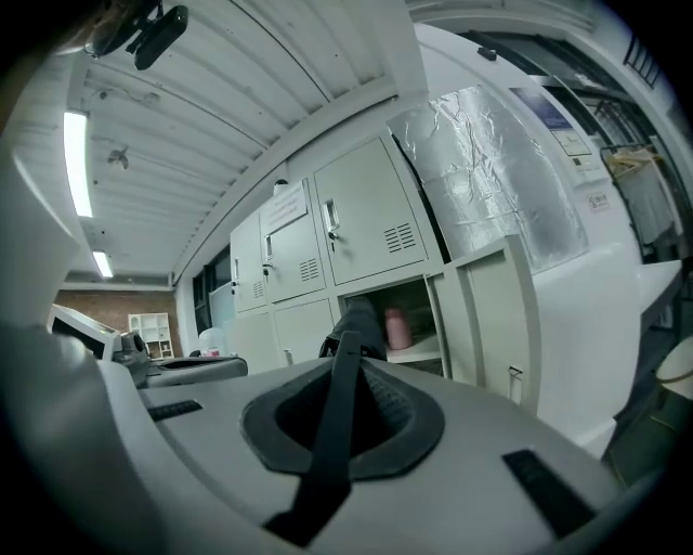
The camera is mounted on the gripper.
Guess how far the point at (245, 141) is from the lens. approx. 42.1 in
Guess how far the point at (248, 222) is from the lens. approx. 27.4 in
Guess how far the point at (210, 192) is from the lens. approx. 57.0 in
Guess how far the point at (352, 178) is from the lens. approx. 18.0 in
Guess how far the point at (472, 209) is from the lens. approx. 14.0 in
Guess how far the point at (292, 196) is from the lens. approx. 22.1 in
